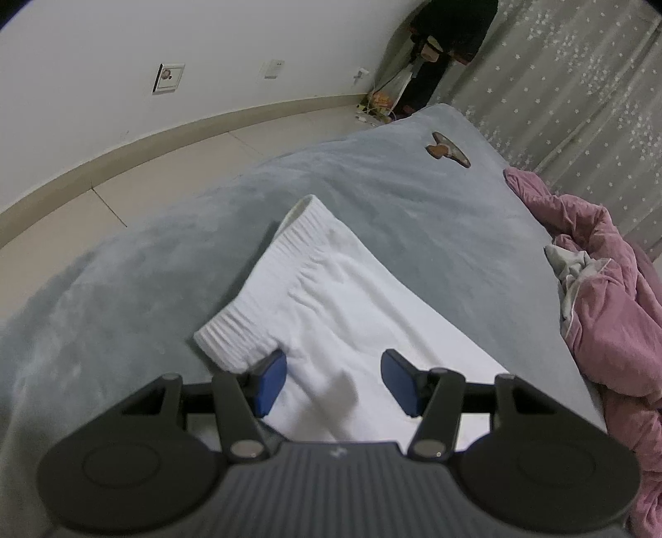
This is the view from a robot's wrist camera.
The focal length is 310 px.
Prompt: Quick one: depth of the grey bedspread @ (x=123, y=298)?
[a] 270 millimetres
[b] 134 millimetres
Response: [b] 134 millimetres

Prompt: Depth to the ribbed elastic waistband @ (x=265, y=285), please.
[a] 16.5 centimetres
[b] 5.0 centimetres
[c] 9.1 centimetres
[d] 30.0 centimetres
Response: [a] 16.5 centimetres

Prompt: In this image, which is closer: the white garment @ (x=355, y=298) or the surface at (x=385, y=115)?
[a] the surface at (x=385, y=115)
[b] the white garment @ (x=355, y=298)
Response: [b] the white garment @ (x=355, y=298)

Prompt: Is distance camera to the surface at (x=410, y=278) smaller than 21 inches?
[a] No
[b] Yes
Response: [b] Yes

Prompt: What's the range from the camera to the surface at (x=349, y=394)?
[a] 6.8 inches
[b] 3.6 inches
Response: [a] 6.8 inches

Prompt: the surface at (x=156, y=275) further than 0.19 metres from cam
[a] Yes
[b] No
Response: [b] No

